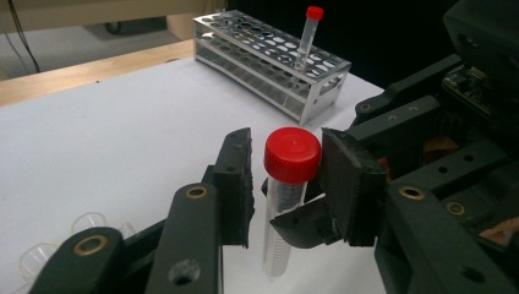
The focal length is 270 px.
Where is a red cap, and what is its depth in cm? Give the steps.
Pixel: (293, 146)
Endpoints: (265, 155), (320, 155)
Size in the image = 320 - 265 = 55 px
True size ≈ 2.2 cm
Distance from the camera = focal length × true size / size in the image = 270 × 2.2 / 55 = 10.8 cm
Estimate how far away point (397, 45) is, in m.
0.891
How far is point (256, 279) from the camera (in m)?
0.219
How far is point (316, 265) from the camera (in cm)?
23.6
